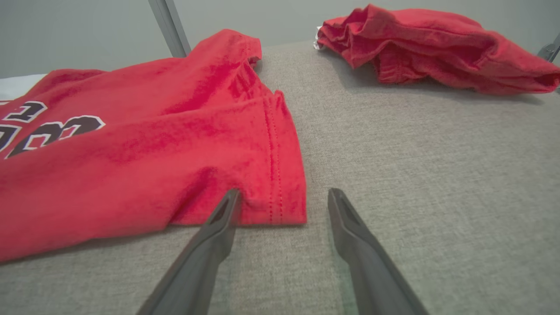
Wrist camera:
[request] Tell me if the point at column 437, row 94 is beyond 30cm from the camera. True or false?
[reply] False
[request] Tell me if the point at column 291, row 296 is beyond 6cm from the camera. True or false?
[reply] True
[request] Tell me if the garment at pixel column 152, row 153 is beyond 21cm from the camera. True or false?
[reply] False
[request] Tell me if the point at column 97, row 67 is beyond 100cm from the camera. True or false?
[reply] False
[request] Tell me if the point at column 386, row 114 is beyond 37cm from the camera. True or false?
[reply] False
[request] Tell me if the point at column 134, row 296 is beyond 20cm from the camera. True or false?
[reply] False
